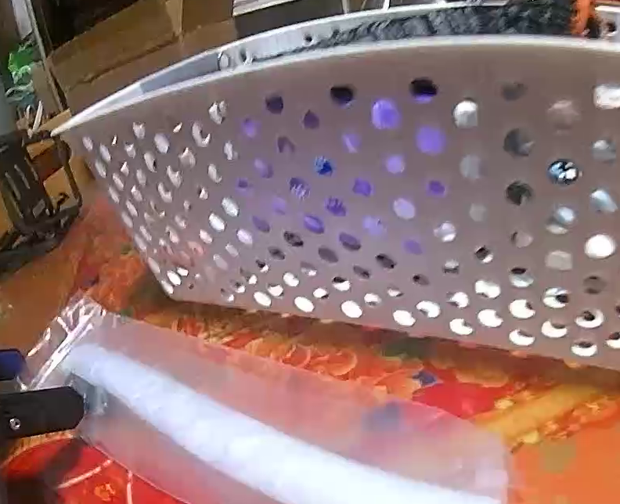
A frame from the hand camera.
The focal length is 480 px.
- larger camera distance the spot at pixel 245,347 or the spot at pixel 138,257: spot at pixel 138,257
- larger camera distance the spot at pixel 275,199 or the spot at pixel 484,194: spot at pixel 275,199
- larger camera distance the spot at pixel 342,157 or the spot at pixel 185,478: spot at pixel 185,478
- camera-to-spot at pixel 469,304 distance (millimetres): 159
